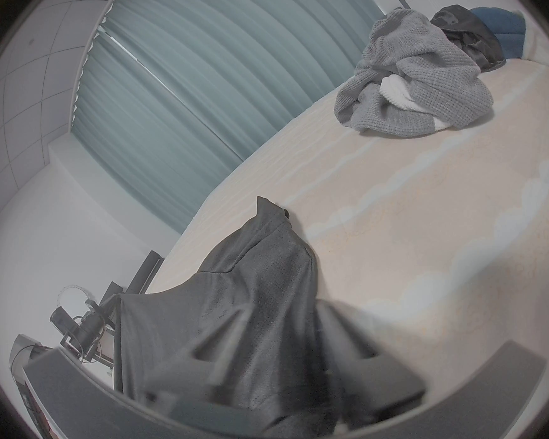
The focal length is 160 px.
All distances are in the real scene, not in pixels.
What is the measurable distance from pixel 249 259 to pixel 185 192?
6.492ft

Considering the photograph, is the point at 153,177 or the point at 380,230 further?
the point at 153,177

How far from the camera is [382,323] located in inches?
2.29

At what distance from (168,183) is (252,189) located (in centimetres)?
184.1

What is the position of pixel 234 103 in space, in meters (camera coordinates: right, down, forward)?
(-0.330, -0.931, 1.130)

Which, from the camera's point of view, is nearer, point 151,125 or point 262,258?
point 262,258

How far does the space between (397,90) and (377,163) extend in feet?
0.293

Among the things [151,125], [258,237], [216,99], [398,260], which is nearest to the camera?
[398,260]

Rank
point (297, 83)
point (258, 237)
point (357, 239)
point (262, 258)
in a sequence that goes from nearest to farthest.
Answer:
point (357, 239) < point (262, 258) < point (258, 237) < point (297, 83)

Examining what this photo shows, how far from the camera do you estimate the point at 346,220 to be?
0.117 metres

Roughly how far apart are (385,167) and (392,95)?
9.4 cm

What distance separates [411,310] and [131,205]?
2792mm

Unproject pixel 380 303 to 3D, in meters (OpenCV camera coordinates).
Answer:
(0.052, 0.041, 0.065)

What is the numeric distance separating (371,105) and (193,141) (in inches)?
64.08

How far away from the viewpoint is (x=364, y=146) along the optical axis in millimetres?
159

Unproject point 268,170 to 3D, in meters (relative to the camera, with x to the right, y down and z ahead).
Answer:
(-0.016, -0.121, 0.395)

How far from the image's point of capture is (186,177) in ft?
5.401

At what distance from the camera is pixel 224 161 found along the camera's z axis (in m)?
1.483

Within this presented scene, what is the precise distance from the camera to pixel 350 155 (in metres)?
0.168

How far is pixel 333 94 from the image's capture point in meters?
0.584

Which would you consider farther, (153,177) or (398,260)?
(153,177)

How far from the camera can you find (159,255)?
194.8 centimetres

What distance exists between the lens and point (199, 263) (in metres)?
0.303
